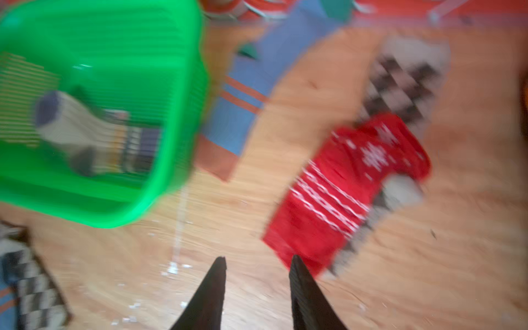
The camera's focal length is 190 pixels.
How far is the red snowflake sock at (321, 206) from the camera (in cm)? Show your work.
Physical size ≈ 19.7 cm
Endpoints: (274, 250), (407, 128)
Size in the image = √((407 - 274)² + (250 - 128)²) = 180 px
Depth = focal length · physical size / size in the image = 190 · 19.7 / 180 = 20.8 cm
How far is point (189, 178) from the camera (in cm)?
27.6
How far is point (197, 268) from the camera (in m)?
0.25
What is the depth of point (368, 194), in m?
0.19
